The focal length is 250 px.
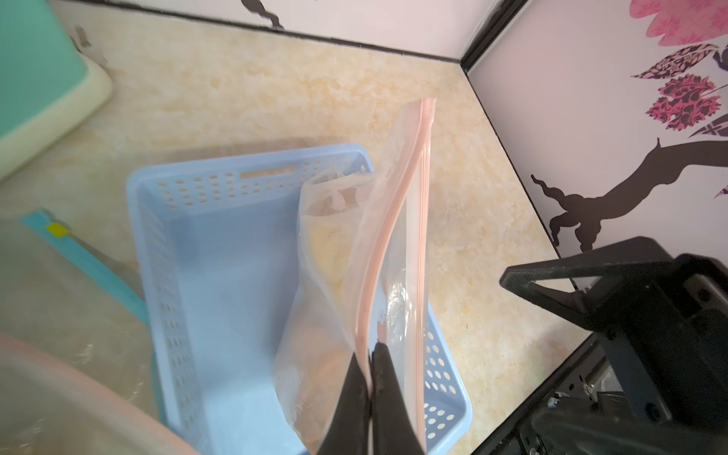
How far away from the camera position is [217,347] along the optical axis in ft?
0.89

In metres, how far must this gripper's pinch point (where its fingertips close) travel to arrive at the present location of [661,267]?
0.17

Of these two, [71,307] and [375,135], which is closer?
[71,307]

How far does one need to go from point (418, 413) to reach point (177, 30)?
21.21 inches

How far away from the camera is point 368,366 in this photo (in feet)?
0.27

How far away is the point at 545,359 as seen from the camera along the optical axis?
468 millimetres

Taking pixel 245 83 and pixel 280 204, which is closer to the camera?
pixel 280 204

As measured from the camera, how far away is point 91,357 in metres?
0.23

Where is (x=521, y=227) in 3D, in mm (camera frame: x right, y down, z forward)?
(350, 20, 579)

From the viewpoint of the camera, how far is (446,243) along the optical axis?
46.6 cm

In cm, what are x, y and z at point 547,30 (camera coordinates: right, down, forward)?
(43.7, -42.5, 61.6)

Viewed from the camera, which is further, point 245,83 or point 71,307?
point 245,83

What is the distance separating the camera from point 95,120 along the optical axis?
0.30 m

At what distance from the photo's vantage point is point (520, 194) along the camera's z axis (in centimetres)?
62.5

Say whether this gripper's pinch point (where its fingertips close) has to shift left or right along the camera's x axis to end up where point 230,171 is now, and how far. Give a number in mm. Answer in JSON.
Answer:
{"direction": "left", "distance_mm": 145}

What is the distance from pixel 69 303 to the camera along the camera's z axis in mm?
237

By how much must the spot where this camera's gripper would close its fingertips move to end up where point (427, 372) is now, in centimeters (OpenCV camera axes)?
(7.8, 13.6, 23.2)

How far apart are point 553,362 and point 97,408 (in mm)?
621

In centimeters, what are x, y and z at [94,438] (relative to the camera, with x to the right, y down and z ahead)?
(-17.3, 13.1, 16.2)

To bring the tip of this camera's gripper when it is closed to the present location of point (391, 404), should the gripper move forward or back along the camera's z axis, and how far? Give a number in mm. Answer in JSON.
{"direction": "back", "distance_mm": 28}

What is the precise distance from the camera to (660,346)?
0.14 metres

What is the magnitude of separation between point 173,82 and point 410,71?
477mm

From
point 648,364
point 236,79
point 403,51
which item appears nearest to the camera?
point 648,364

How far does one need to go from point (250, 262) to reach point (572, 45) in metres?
0.79

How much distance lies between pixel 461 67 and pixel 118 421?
37.72 inches

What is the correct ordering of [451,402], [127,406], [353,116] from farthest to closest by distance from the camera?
[353,116]
[451,402]
[127,406]

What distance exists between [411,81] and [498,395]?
0.60 metres
